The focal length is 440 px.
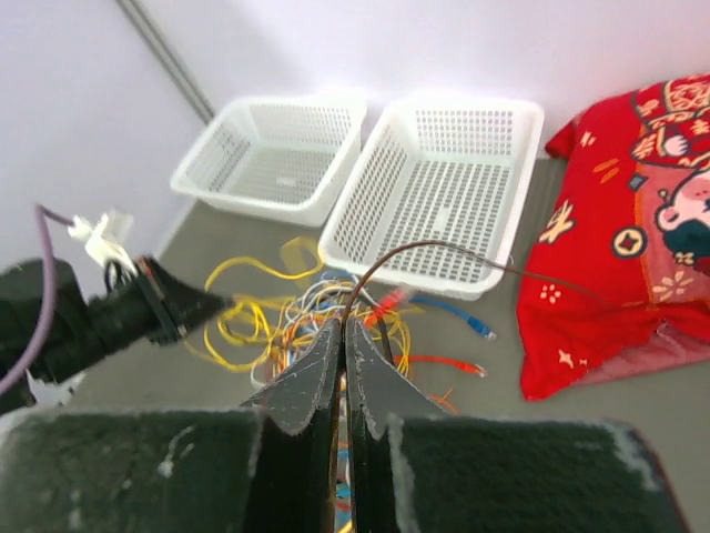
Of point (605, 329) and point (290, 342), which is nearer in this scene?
point (605, 329)

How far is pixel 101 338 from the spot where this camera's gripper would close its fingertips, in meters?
0.37

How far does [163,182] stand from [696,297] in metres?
0.96

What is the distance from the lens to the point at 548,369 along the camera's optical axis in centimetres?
52.7

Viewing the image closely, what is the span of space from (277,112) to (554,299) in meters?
0.65

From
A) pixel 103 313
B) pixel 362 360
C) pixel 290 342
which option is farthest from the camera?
pixel 290 342

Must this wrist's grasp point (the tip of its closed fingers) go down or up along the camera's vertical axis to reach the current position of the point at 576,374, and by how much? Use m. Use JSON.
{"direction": "down", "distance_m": 0.105}

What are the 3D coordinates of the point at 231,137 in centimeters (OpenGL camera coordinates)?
(-26.8, 28.9, -94.0)

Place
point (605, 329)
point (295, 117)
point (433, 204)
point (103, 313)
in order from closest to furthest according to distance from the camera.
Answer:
1. point (103, 313)
2. point (605, 329)
3. point (433, 204)
4. point (295, 117)

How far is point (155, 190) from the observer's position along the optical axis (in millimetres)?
940

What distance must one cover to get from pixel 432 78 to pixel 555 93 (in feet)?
0.65

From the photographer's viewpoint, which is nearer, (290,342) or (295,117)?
(290,342)

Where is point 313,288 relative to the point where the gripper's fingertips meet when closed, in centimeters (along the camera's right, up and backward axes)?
(-6.5, -1.0, -57.8)

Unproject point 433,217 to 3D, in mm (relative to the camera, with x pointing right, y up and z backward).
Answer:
(131, 89, -729)

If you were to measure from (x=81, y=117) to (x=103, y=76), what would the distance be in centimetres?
9.1

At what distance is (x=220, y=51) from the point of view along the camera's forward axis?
85.2cm

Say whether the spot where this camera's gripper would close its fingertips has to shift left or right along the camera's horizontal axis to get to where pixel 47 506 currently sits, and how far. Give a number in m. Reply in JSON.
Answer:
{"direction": "left", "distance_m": 0.017}

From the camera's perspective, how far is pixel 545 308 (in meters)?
0.55

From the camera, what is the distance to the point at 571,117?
69.3cm

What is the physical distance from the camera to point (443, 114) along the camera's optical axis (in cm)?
73.7

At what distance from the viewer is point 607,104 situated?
1.982 feet

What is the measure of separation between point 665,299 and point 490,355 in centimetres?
21.2

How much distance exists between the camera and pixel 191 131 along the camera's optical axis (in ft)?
3.27

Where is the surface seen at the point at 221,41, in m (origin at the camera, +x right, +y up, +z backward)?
(-0.257, 0.440, -0.830)

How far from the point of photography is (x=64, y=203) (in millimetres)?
779

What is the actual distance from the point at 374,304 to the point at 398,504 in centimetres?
62.2
